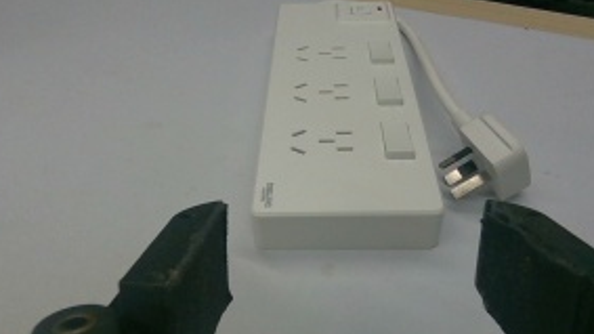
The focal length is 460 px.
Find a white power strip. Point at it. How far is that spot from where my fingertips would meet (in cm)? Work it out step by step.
Where the fingertips would meet: at (348, 231), depth ≈ 11.2 cm
White power strip: at (347, 190), depth ≈ 20.9 cm
Forward = object depth − fingertip depth = 20.9 − 11.2 = 9.7 cm
Right of the fingertips ≈ 0.7 cm
Down from the fingertips ≈ -1.3 cm
Total distance = √(forward² + right² + down²) = √(9.7² + 0.7² + (-1.3)²) = 9.8 cm
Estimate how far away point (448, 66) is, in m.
0.325
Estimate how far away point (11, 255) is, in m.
0.220
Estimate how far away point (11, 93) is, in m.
0.319
